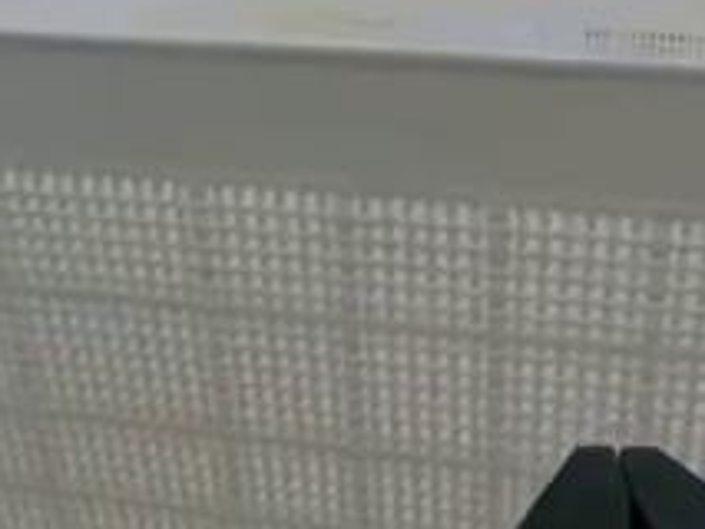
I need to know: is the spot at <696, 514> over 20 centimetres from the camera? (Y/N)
N
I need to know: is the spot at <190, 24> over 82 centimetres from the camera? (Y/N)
N
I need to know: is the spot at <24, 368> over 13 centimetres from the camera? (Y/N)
Y
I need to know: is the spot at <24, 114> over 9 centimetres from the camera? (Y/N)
Y
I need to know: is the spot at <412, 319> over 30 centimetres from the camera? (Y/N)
N
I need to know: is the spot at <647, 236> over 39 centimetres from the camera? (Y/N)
N
